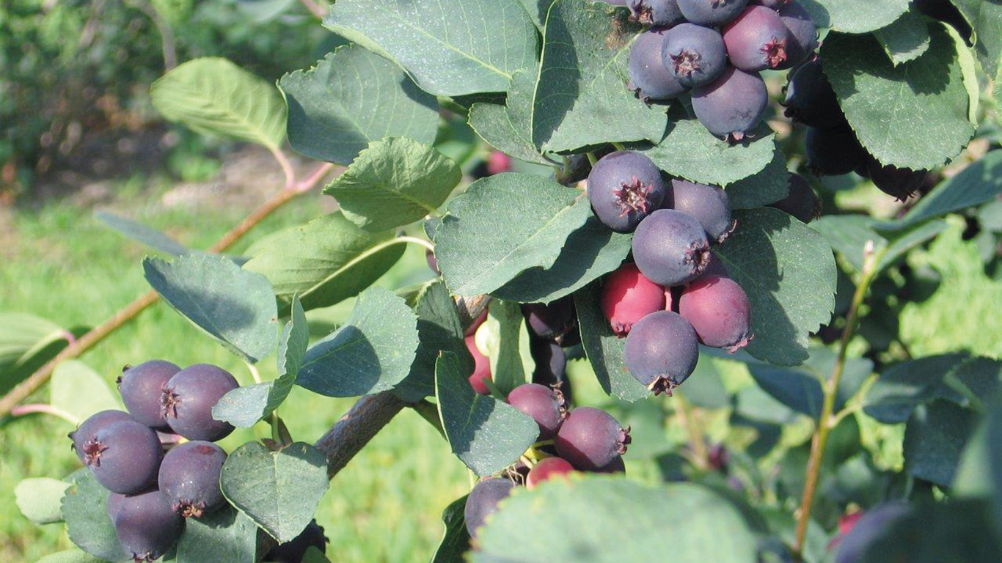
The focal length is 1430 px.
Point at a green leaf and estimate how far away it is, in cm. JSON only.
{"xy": [355, 104], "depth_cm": 26.5}
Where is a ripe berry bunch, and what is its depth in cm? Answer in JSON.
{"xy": [552, 449], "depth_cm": 25.9}
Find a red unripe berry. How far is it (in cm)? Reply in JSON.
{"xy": [629, 297], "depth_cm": 23.5}
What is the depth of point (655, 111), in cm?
23.6
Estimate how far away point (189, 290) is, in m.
0.251
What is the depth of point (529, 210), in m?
0.236
